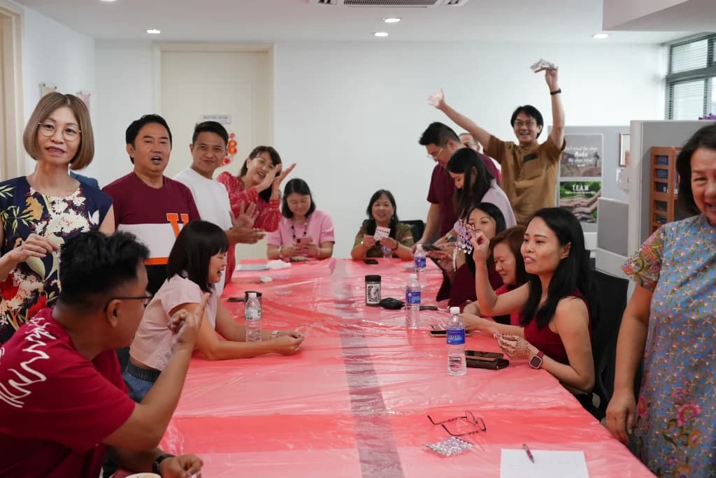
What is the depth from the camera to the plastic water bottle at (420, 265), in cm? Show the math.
Opposite edges: (419, 243), (422, 287)
Physical size across the line of sight ≈ 26.1 cm
Size in the image = √((422 - 419)² + (287 - 243)²) = 44 px
Focal length ≈ 740 px
Depth = focal length × physical size / size in the image = 740 × 26.1 / 44 = 439.0 cm
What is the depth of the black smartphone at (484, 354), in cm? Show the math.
Opposite edges: (465, 352), (504, 355)
Physical size across the line of sight ≈ 13.4 cm
Size in the image = √((504 - 465)² + (355 - 352)²) = 39 px
Depth = focal length × physical size / size in the image = 740 × 13.4 / 39 = 254.3 cm
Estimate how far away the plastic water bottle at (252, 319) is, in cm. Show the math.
Opposite edges: (253, 291), (253, 342)
Physical size across the line of sight ≈ 20.3 cm
Size in the image = 342 - 291 = 51 px
Depth = focal length × physical size / size in the image = 740 × 20.3 / 51 = 294.5 cm
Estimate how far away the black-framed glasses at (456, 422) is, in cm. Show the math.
Opposite edges: (431, 424), (483, 419)
Physical size across the line of sight ≈ 13.9 cm
Size in the image = √((483 - 431)² + (424 - 419)²) = 52 px
Depth = focal length × physical size / size in the image = 740 × 13.9 / 52 = 197.8 cm
